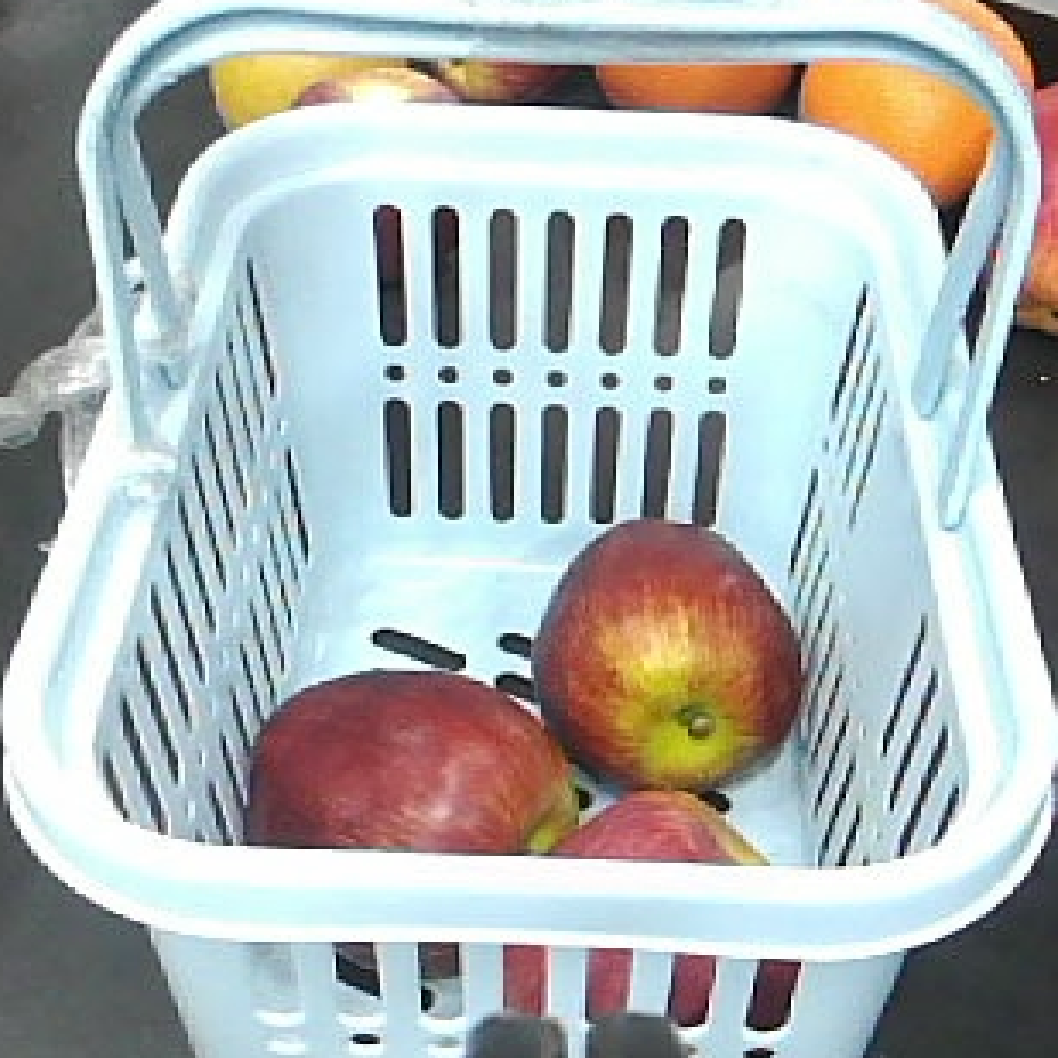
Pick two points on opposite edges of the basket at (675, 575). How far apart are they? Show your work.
Physical span ≈ 19.6 cm
Opposite edges: (47, 571), (1022, 578)
Span in pixels = √((1022 - 47)² + (578 - 571)²) = 975 px
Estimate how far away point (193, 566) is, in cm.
40.0
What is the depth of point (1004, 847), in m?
0.302
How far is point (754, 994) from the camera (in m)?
0.343
